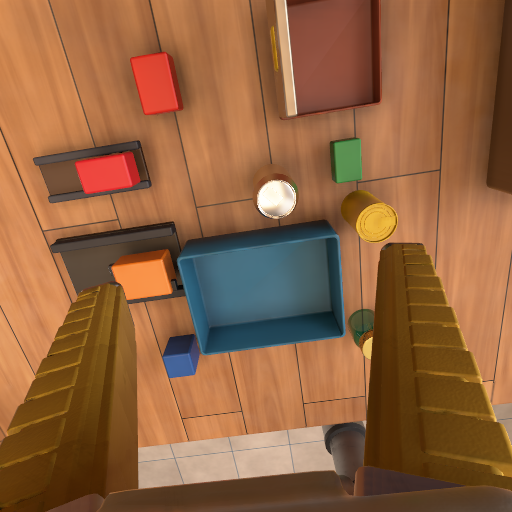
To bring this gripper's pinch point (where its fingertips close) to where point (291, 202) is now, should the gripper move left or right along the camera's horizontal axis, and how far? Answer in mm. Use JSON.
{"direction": "right", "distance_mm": 47}

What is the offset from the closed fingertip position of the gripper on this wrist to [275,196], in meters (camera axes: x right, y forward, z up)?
(0.026, 0.260, 0.090)

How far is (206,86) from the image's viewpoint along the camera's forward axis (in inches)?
19.13

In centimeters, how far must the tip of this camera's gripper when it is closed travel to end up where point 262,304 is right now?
45.4

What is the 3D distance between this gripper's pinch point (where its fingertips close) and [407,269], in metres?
0.072

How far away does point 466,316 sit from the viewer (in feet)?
2.086

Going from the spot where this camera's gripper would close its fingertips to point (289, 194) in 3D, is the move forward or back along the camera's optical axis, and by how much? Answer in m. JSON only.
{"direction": "forward", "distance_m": 0.260}

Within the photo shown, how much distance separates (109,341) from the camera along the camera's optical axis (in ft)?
0.374

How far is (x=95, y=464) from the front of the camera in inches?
2.70

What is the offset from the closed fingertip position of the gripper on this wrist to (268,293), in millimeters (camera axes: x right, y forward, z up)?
(24, 440, -51)

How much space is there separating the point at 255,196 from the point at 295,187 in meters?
0.052

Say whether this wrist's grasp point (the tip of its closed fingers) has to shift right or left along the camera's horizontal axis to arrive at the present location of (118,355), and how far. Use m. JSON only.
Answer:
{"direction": "left", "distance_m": 0.042}

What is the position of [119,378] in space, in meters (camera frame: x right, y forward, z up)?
(-0.040, 0.101, -0.036)

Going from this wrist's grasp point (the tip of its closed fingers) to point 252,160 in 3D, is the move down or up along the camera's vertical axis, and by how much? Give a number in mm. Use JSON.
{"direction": "up", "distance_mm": 163}

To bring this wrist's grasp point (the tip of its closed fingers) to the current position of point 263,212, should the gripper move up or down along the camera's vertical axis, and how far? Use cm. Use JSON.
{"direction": "up", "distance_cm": 7.1}

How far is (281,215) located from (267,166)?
98 millimetres

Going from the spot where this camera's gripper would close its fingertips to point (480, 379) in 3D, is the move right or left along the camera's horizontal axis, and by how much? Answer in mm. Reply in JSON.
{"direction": "right", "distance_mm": 49}

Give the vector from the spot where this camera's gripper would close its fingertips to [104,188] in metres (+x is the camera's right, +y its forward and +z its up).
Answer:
(-0.207, 0.302, 0.109)

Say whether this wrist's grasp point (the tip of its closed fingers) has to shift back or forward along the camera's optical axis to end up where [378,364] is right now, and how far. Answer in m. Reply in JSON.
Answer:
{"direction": "back", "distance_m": 0.084}

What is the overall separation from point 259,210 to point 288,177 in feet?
0.181
